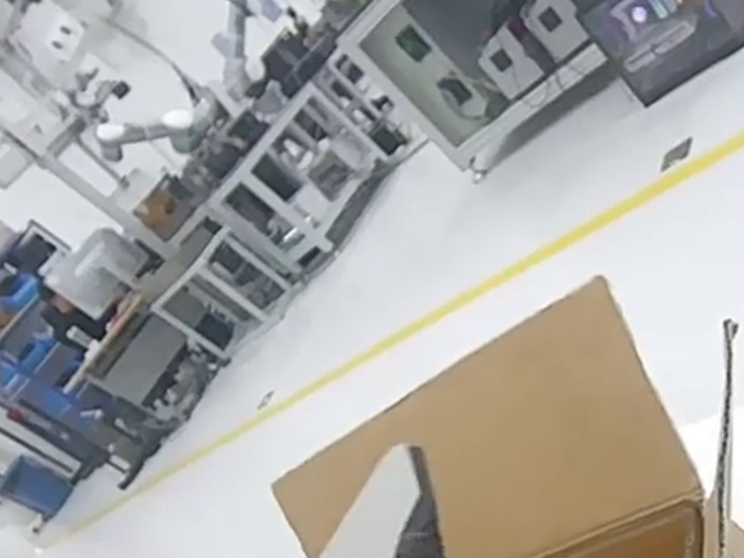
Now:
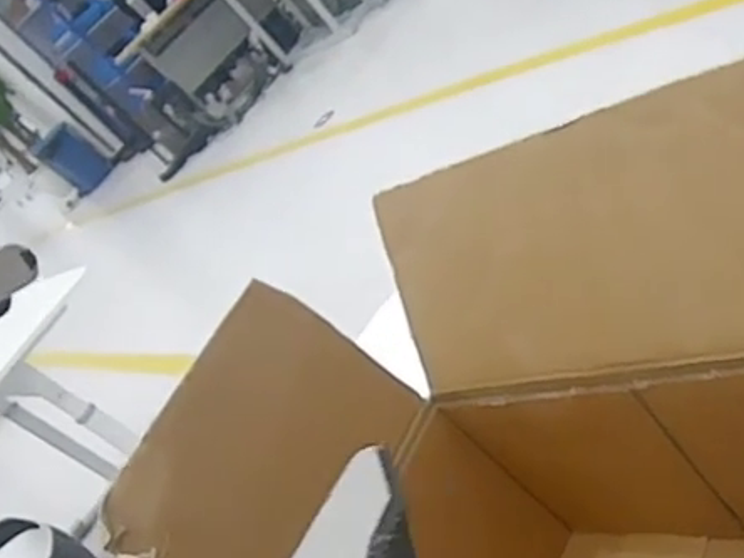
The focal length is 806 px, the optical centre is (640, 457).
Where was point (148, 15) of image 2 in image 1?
[89, 344]
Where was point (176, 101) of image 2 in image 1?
[126, 414]
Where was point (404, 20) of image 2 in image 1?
[325, 298]
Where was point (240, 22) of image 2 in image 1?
[176, 332]
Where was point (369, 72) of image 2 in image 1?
[300, 351]
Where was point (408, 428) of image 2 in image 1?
out of view
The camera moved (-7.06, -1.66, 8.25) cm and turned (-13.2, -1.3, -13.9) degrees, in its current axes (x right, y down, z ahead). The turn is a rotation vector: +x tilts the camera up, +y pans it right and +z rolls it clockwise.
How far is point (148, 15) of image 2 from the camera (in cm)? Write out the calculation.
Match in image 1: (89, 344)
Lens distortion: too large to triangulate
Estimated depth ≈ 434.0 cm
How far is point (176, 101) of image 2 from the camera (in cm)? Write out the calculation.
Match in image 1: (126, 414)
Lens distortion: too large to triangulate
Estimated depth ≈ 452.1 cm
